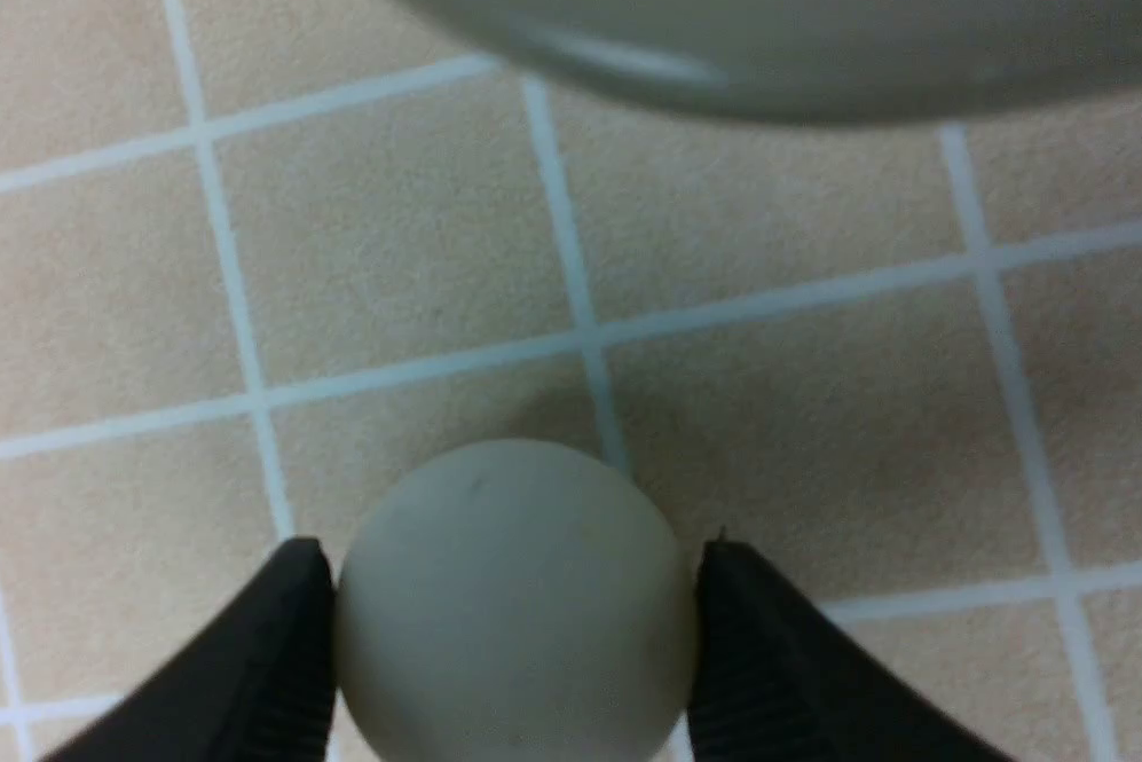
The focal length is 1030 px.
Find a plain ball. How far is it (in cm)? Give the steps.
Pixel: (518, 634)
Edges: (338, 601), (694, 601)
Size in the image = 694 - 338 = 356 px
Actual size ≈ 3.7 cm
Depth = focal length × actual size / size in the image = 1030 × 3.7 / 356 = 10.7 cm
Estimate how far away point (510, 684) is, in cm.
9.7
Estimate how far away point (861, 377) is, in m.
0.125
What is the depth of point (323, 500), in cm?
14.1
